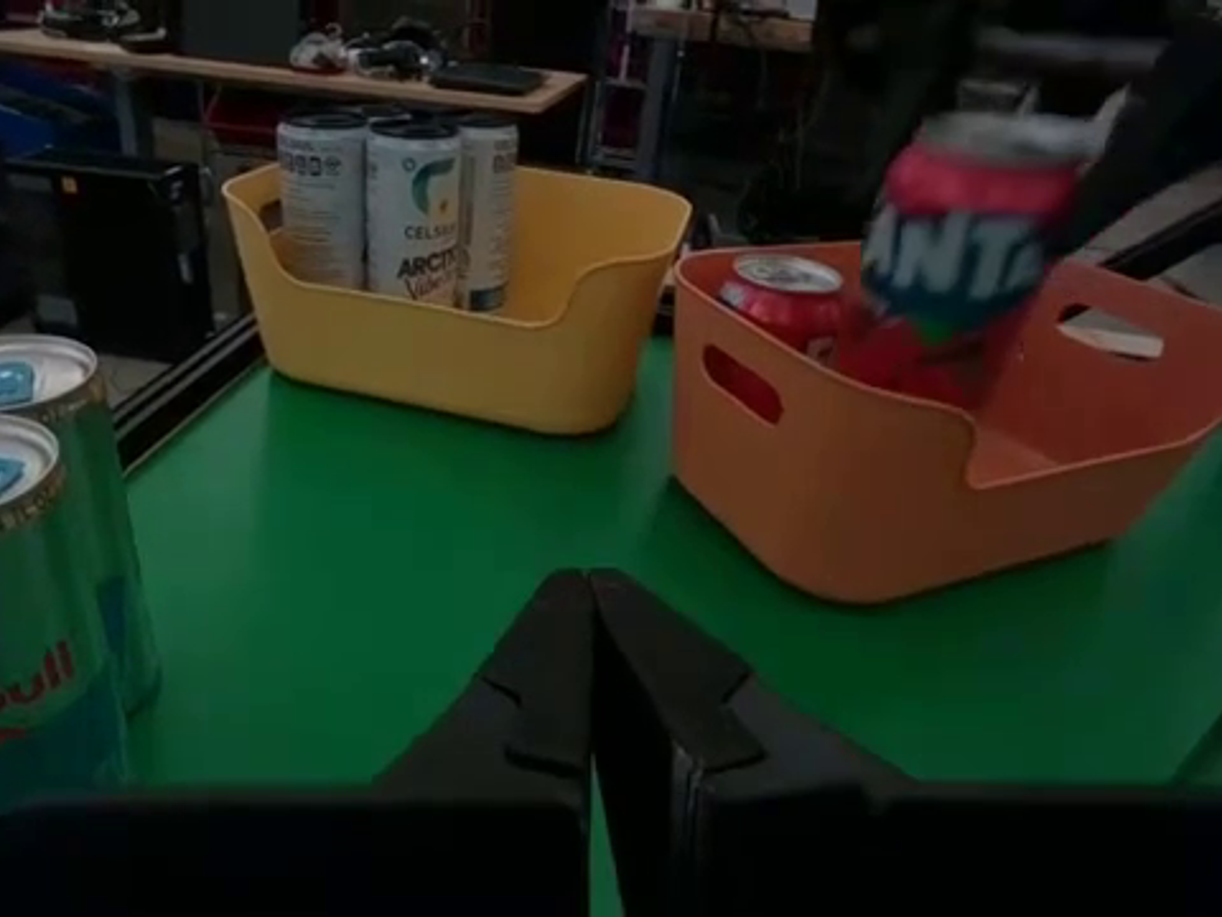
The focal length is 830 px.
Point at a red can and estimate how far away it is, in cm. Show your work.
Location: (983, 177)
Endpoints: (877, 217), (1045, 277)
Apparent span = √((1045 - 877)² + (277 - 217)²) = 178 px
Physical span ≈ 6.0 cm
Depth = focal length × physical span / apparent span = 830 × 6.0 / 178 = 28.0 cm
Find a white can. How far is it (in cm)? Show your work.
Location: (411, 149)
Endpoints: (367, 212), (459, 212)
Apparent span = 459 - 367 = 92 px
Physical span ≈ 5.6 cm
Depth = focal length × physical span / apparent span = 830 × 5.6 / 92 = 50.5 cm
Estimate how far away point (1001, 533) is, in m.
0.382
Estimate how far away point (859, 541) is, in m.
0.358
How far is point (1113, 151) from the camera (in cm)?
27.1
